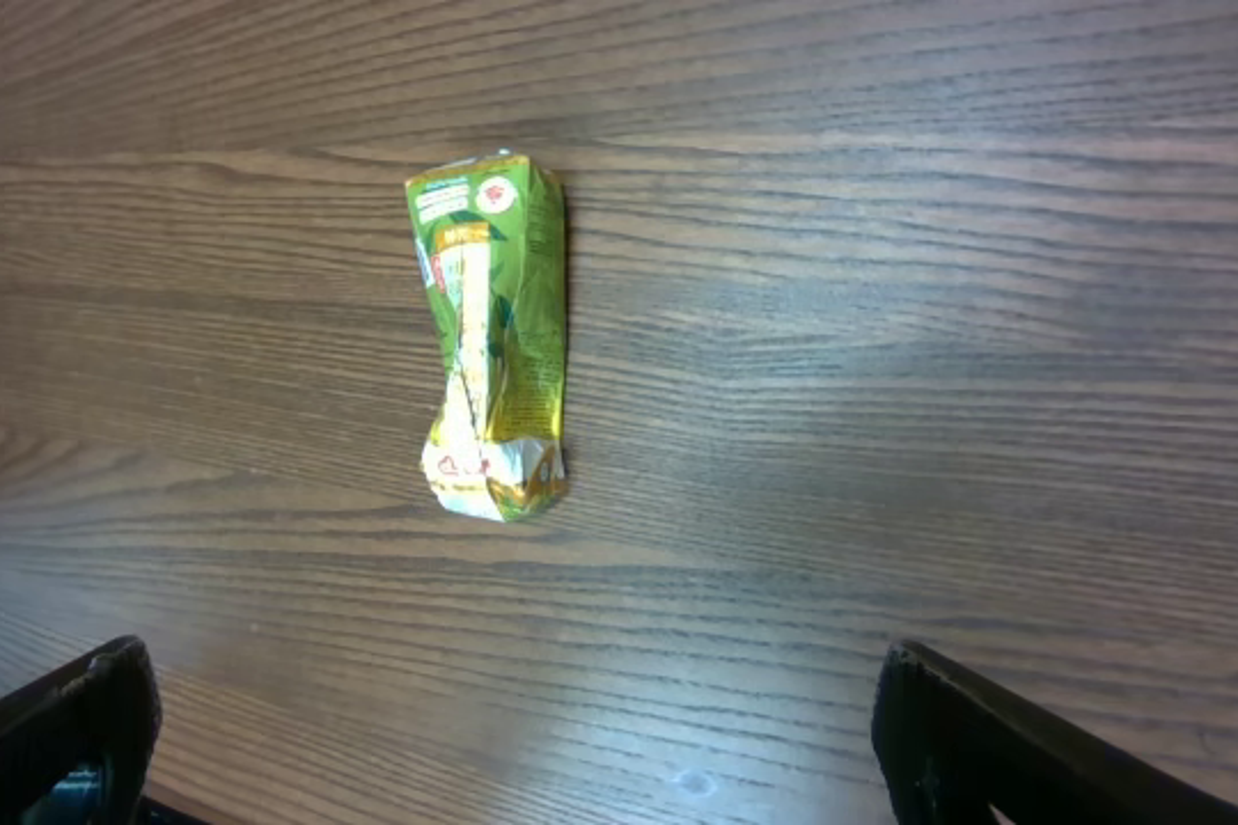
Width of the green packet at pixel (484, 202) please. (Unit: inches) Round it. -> 2
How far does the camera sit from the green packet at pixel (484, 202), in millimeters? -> 275
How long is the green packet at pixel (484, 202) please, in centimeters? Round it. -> 14
